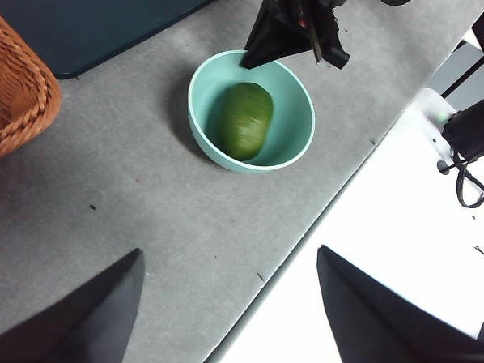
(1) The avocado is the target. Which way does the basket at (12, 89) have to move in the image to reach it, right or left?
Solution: right
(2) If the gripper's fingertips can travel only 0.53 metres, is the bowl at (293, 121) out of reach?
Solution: no
